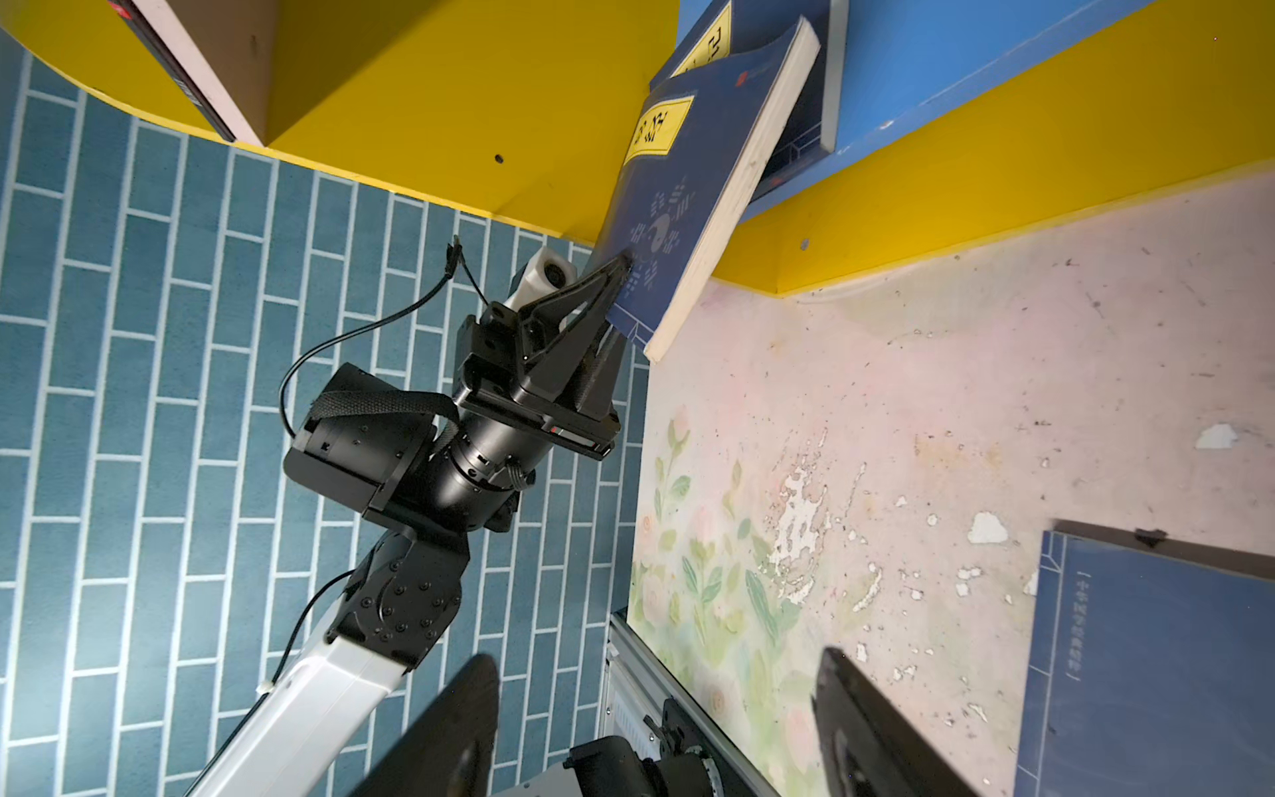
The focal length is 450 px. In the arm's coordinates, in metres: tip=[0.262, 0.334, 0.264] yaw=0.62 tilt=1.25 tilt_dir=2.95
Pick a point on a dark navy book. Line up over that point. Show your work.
Dark navy book: pixel (714, 114)
Spot straight below the gripper: (1155, 616)
Gap right in the image ~ -0.035 m
Gap up in the image ~ 0.203 m
Image right, in the arm's axes = (cos(yaw), sin(yaw)) = (cos(0.62), sin(0.62)) = (0.814, 0.581)
Image up, in the arm's axes = (-sin(yaw), cos(yaw)) = (-0.581, 0.814)
Move = gap right * image right + gap up * image up = -0.035 * (0.814, 0.581) + 0.203 * (-0.581, 0.814) = (-0.146, 0.145) m
New position = tip + move = (0.262, 0.334) + (-0.146, 0.145) = (0.116, 0.479) m
Length of the move = sqrt((-0.146)**2 + 0.145**2) = 0.206 m
Lined up already (within 0.02 m)? 0.206 >= 0.02, so no
